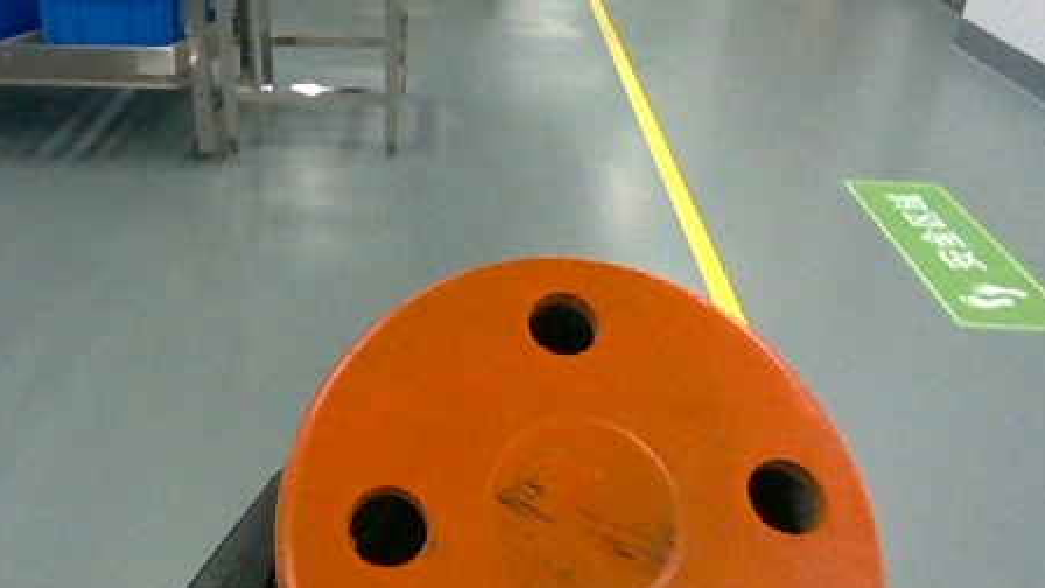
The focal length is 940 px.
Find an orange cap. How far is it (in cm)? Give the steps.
Position in the image: (579, 558)
Opposite edges: (278, 540), (875, 540)
Span in pixels = 875 − 278 = 597 px
True span ≈ 4.4 cm
Distance = focal length × true span ÷ span in pixels = 940 × 4.4 ÷ 597 = 6.9 cm
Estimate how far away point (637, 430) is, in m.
0.068
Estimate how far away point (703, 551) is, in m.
0.066
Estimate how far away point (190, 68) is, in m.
2.504
